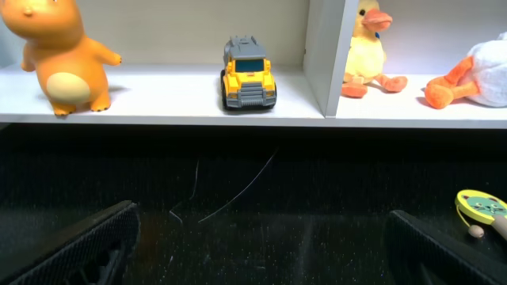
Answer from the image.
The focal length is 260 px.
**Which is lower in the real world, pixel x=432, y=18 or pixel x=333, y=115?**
Pixel x=333, y=115

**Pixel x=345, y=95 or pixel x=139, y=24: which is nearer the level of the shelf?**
Pixel x=345, y=95

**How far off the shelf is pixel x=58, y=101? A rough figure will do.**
~2 cm

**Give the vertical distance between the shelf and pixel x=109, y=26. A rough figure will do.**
~6 cm

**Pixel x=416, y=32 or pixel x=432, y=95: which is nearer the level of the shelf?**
Pixel x=432, y=95

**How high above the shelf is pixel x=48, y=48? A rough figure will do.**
~8 cm

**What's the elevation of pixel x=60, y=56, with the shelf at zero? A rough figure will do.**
~7 cm

